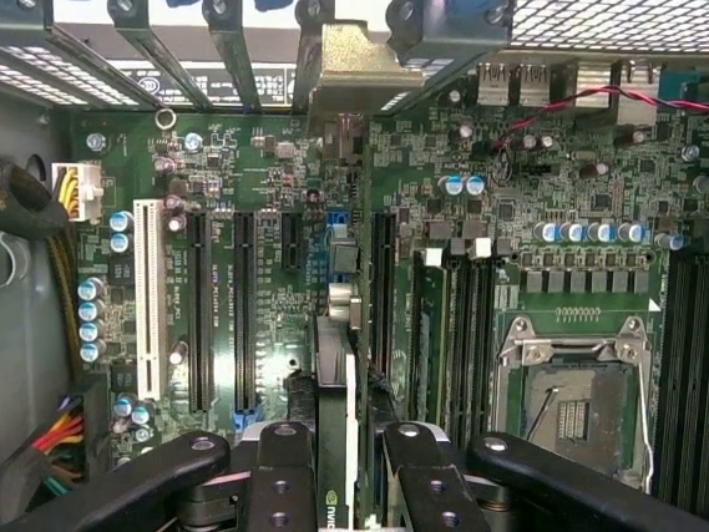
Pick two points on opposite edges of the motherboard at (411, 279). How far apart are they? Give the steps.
Real size ~ 27.3 cm
Opposite edges: (79, 263), (665, 292)
Size in the image = sqrt((665 - 79)**2 + (292 - 263)**2) = 587 px
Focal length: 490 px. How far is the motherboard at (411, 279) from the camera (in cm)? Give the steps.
Distance = focal length * real size / size in the image = 490 * 27.3 / 587 = 22.8 cm
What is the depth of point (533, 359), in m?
0.225
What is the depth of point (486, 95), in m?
0.203
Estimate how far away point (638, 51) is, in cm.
18.5
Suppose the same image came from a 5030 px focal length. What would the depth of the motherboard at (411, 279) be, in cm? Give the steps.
Distance = focal length * real size / size in the image = 5030 * 27.3 / 587 = 233.9 cm
